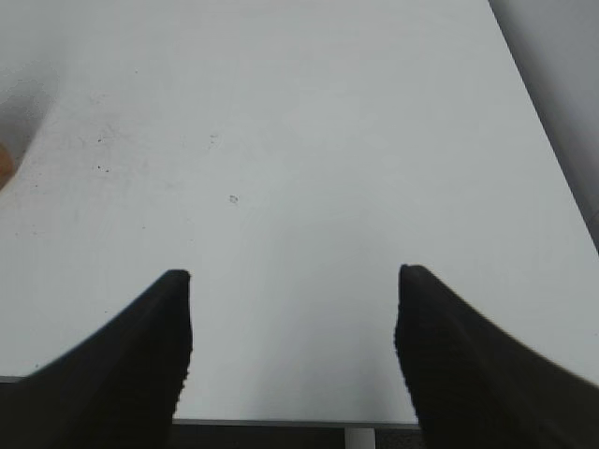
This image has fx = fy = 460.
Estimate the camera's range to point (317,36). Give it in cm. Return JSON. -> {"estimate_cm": 56.7}
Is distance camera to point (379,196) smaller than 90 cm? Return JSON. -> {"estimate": true}
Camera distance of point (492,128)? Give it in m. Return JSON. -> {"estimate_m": 0.478}
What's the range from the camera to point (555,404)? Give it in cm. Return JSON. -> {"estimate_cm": 6.4}
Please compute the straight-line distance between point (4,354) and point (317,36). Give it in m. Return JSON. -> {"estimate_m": 0.458}
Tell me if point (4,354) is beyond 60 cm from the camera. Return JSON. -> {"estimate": false}
